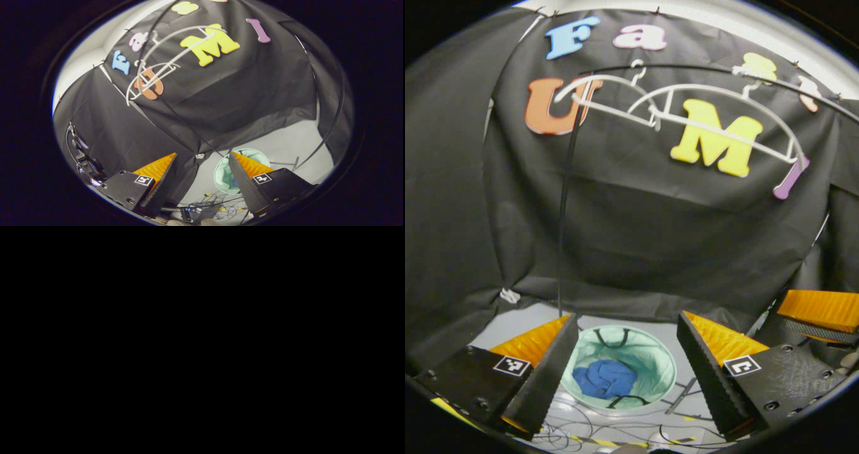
From the viewpoint of this photo, the pale floor at (283, 141) is sixty-nine centimetres away.
Weighing the point at (189, 138) against the point at (217, 54) for camera distance, the nearer is the point at (217, 54).
From the viewpoint, the point at (215, 153) is farther than the point at (159, 160) by approximately one hundred fourteen centimetres.
Seen from the camera, the point at (228, 97) lies at a depth of seventy-seven centimetres.
From the camera, the point at (204, 156) is more distant than the point at (220, 148) by nineteen centimetres.
The actual distance between the pale floor at (283, 141) and the point at (189, 138) is close to one hundred four centimetres.
